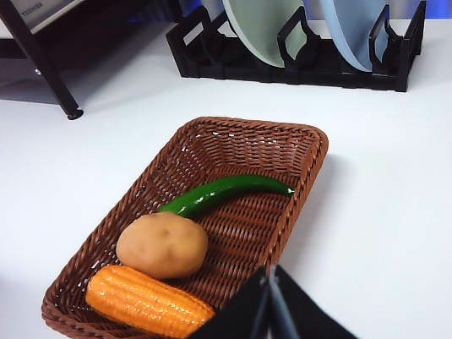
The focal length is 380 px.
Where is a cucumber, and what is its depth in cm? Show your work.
Position in the image: (220, 192)
Edges: (159, 208), (280, 181)
Size in pixels = √((280 − 159)² + (208 − 181)²) = 124 px
Real size ≈ 13.7 cm
Depth = focal length × real size / size in pixels = 380 × 13.7 / 124 = 42.0 cm
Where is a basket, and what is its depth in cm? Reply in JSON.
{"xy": [246, 160], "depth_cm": 48.2}
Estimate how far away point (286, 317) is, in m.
0.09
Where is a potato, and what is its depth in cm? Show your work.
Position in the image: (161, 245)
Edges: (123, 230), (204, 260)
Size in pixels = √((204 − 123)² + (260 − 230)²) = 86 px
Real size ≈ 8.1 cm
Depth = focal length × real size / size in pixels = 380 × 8.1 / 86 = 35.8 cm
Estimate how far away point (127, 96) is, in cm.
69.8
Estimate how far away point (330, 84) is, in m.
0.60
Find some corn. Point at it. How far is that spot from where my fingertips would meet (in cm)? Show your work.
Where the fingertips would meet: pixel (273, 293), depth ≈ 12.3 cm
Corn: pixel (146, 301), depth ≈ 32.2 cm
Forward = object depth − fingertip depth = 32.2 − 12.3 = 19.9 cm
Right of the fingertips ≈ -10.5 cm
Down from the fingertips ≈ 5.5 cm
Distance = √(forward² + right² + down²) = √(19.9² + (-10.5)² + 5.5²) = 23.2 cm
